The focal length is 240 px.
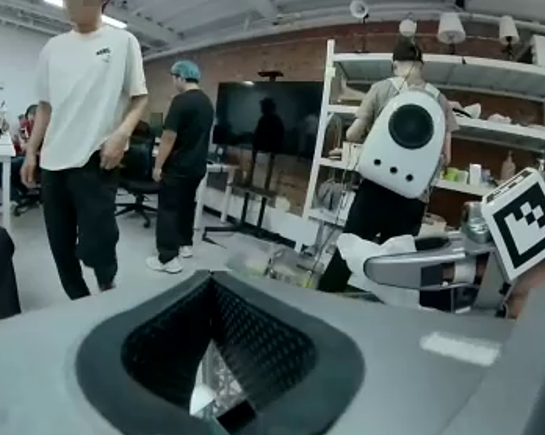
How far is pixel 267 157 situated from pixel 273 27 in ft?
5.34

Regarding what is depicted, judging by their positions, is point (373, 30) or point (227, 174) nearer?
point (373, 30)

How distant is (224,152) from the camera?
9.706 feet

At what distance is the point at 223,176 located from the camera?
10.159 feet

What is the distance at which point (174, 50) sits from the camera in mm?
3095

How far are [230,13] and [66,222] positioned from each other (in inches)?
133.48

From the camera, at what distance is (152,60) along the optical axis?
353.1 centimetres

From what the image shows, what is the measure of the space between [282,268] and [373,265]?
1.71 m

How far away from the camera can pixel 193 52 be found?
3.06 metres

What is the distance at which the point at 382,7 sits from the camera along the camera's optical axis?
1.76 m

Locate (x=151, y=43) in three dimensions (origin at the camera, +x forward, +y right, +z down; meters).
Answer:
(3.227, -2.154, -3.248)

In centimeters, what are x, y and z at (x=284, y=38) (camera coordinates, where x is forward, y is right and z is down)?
(241.1, 26.1, -213.9)

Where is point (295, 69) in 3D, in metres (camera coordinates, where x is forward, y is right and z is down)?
(2.441, 0.341, -1.671)

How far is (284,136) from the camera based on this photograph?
2.19 meters

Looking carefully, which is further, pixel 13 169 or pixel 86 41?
pixel 13 169

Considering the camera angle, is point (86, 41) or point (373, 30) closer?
point (86, 41)

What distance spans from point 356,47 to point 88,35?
8.234 feet

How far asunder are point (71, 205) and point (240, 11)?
129.03 inches

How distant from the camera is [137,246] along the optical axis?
1.91m

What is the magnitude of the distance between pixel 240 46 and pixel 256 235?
8.298ft

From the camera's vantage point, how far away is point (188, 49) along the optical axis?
116.95 inches
